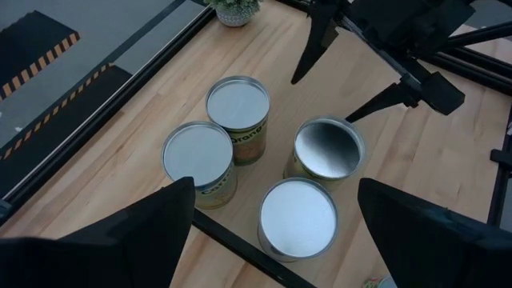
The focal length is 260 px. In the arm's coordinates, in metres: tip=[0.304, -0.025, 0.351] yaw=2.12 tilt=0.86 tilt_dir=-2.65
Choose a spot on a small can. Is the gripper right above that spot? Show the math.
Small can: at (237, 97)
Spot straight below the gripper: (256, 250)
Gap right in the image: about -0.026 m
Gap up in the image: about 0.144 m
Image right, in the arm's axes = (cos(yaw), sin(yaw)) = (cos(2.12), sin(2.12)) = (-0.522, 0.853)
Image up, in the arm's axes = (-sin(yaw), cos(yaw)) = (-0.853, -0.522)
Move = gap right * image right + gap up * image up = -0.026 * (-0.522, 0.853) + 0.144 * (-0.853, -0.522) = (-0.109, -0.097) m
Target = tip + move = (0.304, -0.025) + (-0.109, -0.097) = (0.195, -0.122) m
Length of the move = sqrt((-0.109)^2 + (-0.097)^2) = 0.146 m
Lined up (within 0.02 m)? 0.146 >= 0.02, so no
